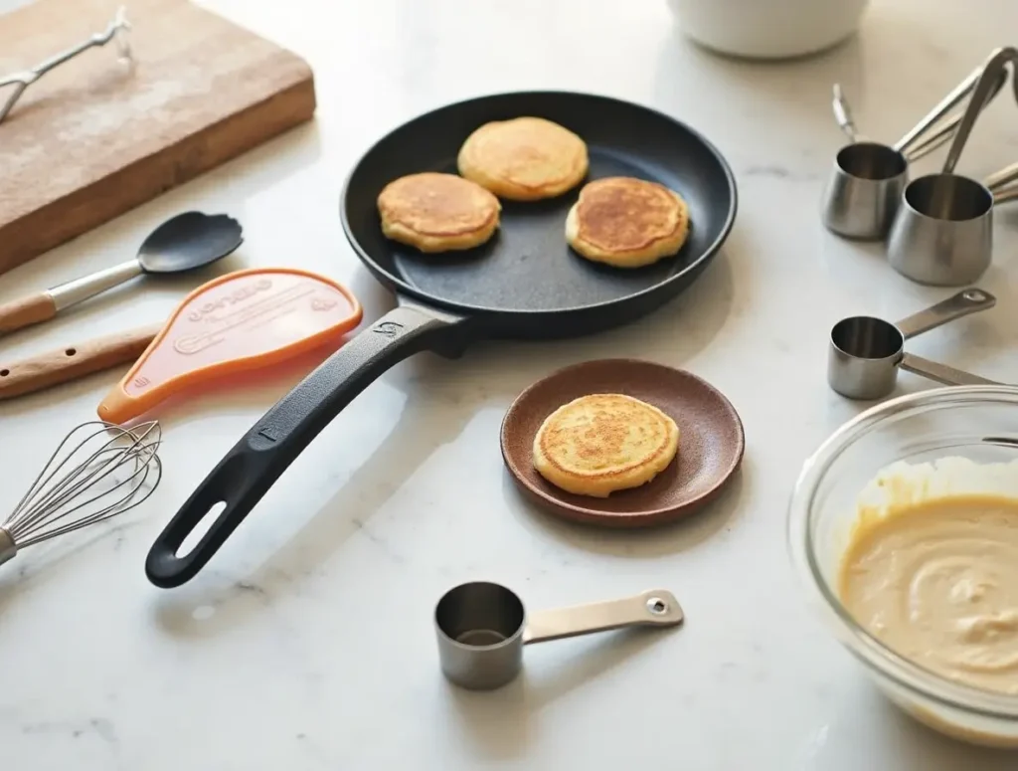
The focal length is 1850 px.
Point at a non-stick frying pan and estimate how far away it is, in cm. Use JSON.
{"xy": [471, 284], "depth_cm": 126.4}
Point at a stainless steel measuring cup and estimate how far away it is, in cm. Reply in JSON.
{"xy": [508, 627], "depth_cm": 102.6}
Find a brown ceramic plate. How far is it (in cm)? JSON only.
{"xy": [665, 488], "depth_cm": 110.1}
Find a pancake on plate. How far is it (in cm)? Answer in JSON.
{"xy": [603, 444], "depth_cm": 110.4}
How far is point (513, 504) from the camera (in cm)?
110.7
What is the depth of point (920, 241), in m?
1.247
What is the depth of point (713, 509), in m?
1.095
